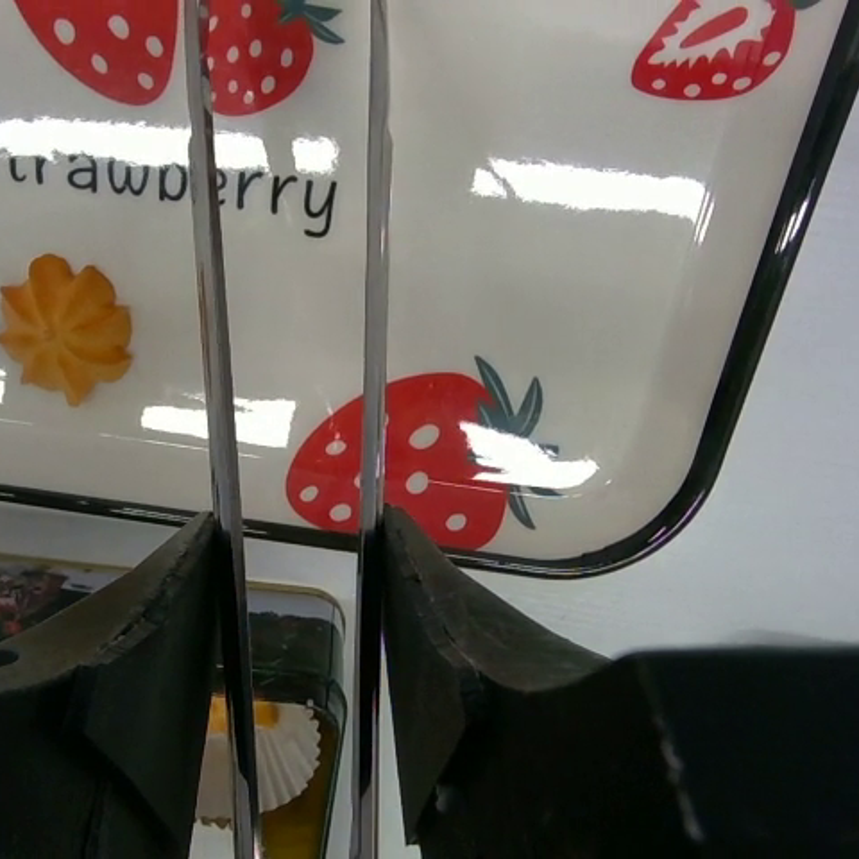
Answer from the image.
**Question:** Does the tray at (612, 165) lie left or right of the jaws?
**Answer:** Right.

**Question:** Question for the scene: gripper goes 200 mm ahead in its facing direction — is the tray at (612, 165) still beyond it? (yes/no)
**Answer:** No.

